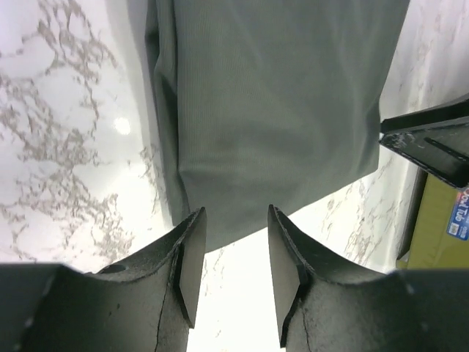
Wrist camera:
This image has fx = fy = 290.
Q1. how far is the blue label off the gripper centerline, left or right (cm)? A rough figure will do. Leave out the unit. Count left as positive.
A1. -33

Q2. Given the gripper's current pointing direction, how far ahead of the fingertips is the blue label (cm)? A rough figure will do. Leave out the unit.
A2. 14

